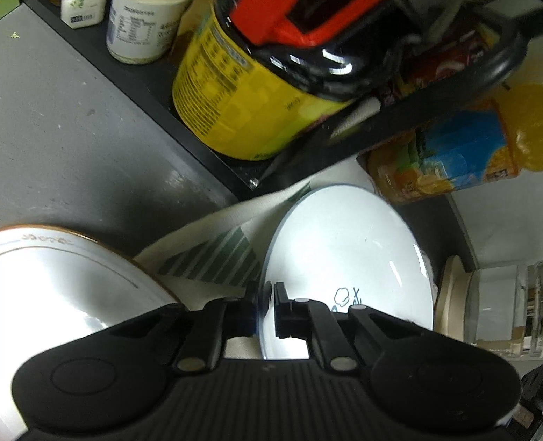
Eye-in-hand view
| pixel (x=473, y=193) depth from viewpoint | 287 millimeters |
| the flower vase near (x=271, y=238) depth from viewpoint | can't see any flower vase |
